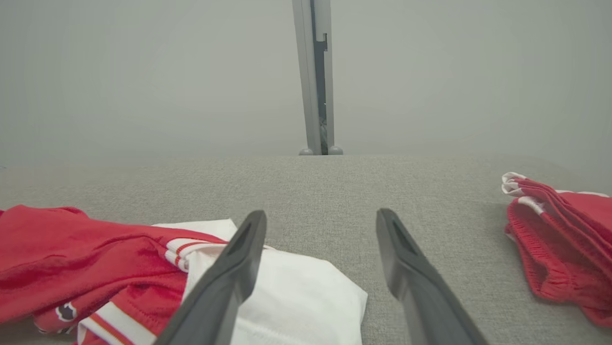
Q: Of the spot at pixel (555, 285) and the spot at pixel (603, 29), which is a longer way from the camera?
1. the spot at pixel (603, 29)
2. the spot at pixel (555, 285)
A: 1
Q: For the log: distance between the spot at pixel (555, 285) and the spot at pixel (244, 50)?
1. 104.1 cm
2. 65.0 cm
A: 2
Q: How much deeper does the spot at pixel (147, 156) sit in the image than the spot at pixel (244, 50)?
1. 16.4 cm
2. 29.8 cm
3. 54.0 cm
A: 1
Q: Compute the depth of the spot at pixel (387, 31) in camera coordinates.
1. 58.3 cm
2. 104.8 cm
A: 1
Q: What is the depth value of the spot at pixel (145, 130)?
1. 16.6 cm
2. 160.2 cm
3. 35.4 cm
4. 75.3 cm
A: 4
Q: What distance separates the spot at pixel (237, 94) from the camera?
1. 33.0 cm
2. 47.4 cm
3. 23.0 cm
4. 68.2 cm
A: 4
